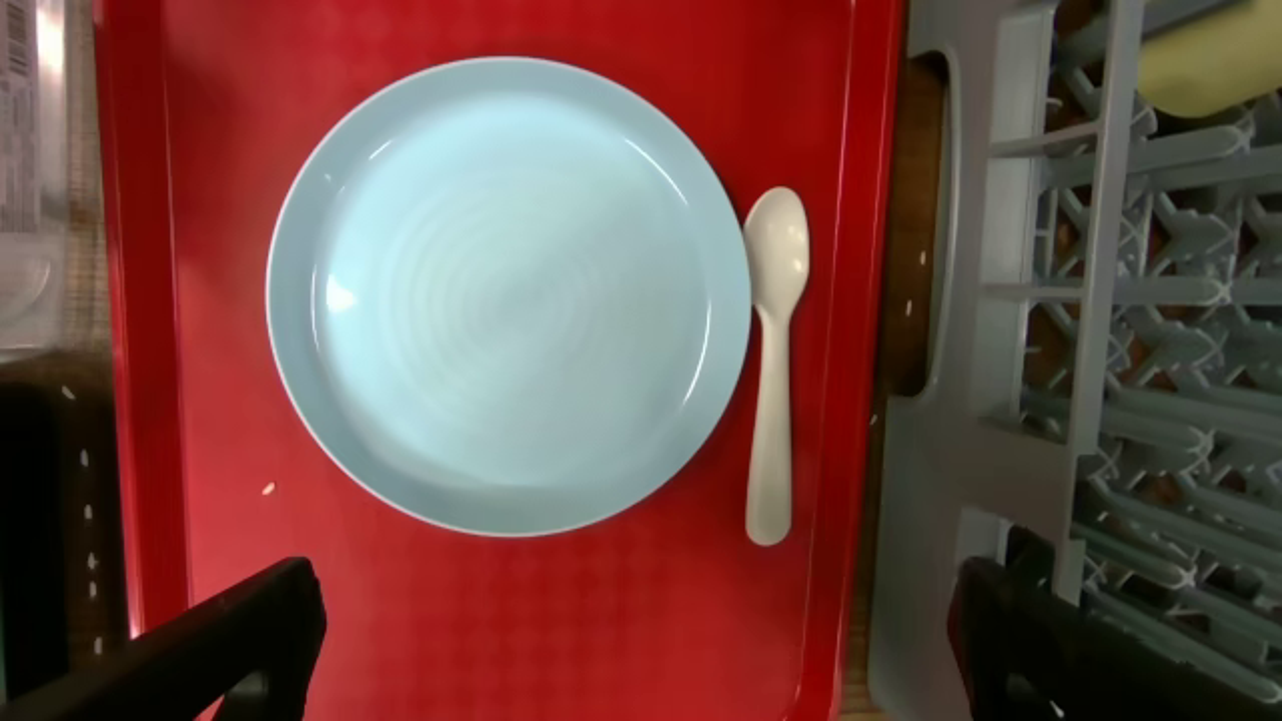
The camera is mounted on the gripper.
Prompt: After the wrist spins the camera 180 degrees about its viewing axis, where does the yellow cup appear, left or right?
Response: left

Prompt: If I poke the grey dishwasher rack at (938,419) on its right side, will it slide toward the centre of the photo?
Response: yes

Prompt: Would a gripper nudging the yellow cup straight to the image's vertical midline push it right or left?
Response: left

